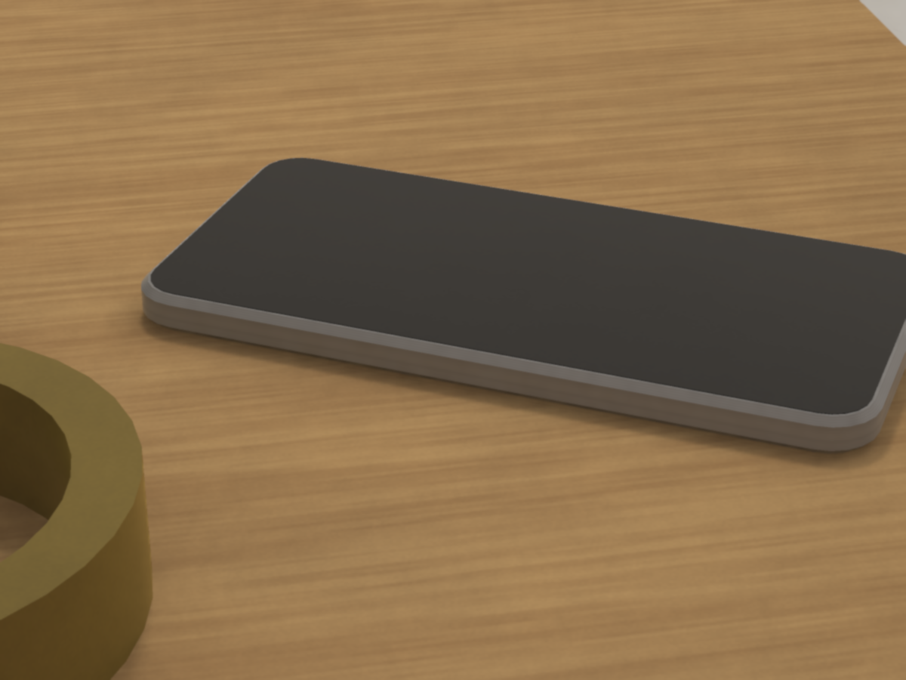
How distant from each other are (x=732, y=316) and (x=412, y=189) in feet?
0.28

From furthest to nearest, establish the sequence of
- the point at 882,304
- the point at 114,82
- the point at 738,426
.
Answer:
the point at 114,82 → the point at 882,304 → the point at 738,426

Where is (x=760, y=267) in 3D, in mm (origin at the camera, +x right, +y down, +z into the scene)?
(63, -15, 445)

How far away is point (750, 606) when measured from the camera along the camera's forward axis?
35.7 centimetres

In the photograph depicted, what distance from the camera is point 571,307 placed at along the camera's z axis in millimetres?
430

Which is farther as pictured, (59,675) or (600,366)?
(600,366)

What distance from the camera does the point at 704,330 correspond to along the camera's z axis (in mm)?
421

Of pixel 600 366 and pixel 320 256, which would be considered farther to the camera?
pixel 320 256

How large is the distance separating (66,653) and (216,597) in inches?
1.47

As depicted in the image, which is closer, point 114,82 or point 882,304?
point 882,304

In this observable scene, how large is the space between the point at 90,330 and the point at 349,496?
0.268ft

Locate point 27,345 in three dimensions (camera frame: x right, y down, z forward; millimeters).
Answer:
(-85, 1, 434)

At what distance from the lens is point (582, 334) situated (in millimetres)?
420

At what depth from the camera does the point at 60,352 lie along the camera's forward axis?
1.415ft

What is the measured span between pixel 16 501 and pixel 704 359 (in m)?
0.13

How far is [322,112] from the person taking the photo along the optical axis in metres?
0.54

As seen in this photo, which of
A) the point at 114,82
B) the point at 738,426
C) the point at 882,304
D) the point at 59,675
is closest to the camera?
the point at 59,675

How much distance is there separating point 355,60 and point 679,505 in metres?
0.22

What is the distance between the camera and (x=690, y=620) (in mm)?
354

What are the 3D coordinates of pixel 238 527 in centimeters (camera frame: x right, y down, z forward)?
(-3.7, 3.2, 37.8)

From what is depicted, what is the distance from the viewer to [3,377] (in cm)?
37.5

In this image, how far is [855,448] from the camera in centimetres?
39.7
